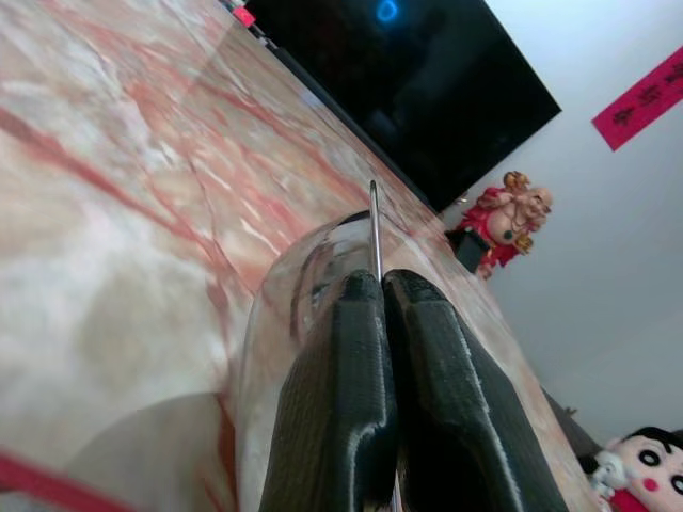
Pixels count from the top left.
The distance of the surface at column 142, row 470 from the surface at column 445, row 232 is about 864 mm.
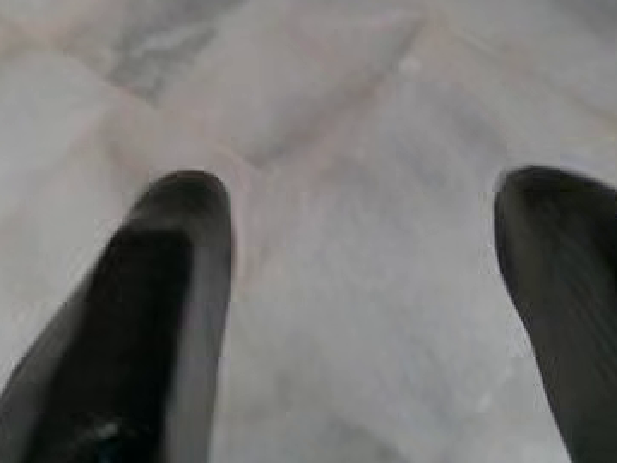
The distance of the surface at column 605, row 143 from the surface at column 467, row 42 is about 182 mm.
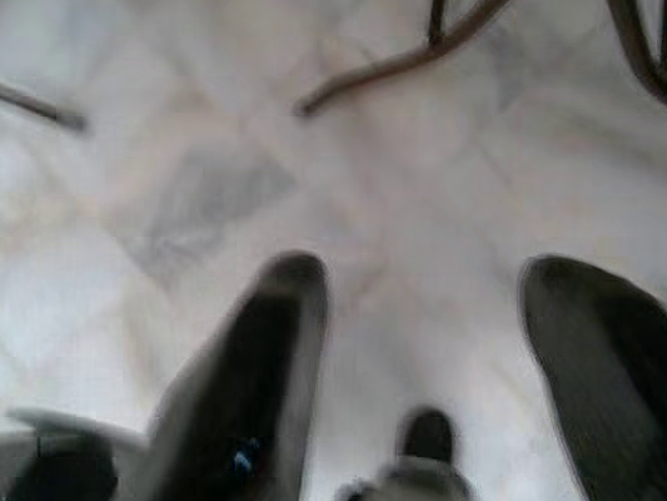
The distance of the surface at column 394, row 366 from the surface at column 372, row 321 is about 64 mm.
